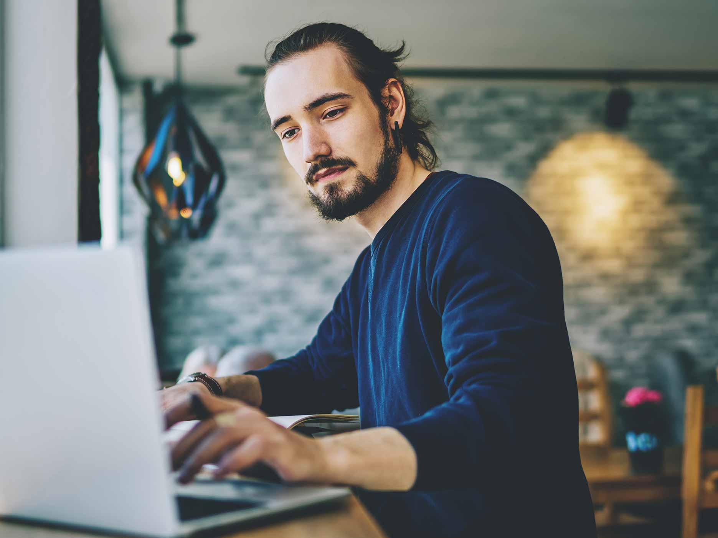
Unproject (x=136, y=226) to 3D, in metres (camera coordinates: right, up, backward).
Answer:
(-1.27, 0.25, -4.42)

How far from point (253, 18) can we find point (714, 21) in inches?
89.3

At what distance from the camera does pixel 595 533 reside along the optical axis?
985mm

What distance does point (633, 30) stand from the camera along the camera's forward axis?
3.83 metres

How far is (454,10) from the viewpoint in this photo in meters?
3.53

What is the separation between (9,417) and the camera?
632mm

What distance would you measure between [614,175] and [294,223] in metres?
2.05

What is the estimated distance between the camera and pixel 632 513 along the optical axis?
9.30ft

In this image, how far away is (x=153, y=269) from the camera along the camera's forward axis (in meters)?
4.50

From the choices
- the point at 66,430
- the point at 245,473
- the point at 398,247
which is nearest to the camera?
the point at 66,430

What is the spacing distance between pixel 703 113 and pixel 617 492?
3303mm

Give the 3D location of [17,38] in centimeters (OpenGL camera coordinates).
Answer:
(-51, 35, -117)

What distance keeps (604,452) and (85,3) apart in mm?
2421

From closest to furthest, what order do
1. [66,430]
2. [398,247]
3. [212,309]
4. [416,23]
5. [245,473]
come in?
[66,430]
[245,473]
[398,247]
[416,23]
[212,309]

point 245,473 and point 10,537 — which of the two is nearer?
point 10,537

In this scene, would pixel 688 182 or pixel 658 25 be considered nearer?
pixel 658 25

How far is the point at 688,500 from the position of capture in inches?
90.7

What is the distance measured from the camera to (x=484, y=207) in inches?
37.1

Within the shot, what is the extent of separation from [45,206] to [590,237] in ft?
13.4

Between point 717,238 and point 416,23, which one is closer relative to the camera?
point 416,23

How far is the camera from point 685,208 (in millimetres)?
4833

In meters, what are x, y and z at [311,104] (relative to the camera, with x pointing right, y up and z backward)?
(-0.07, 0.25, -1.17)

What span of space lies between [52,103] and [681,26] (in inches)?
137
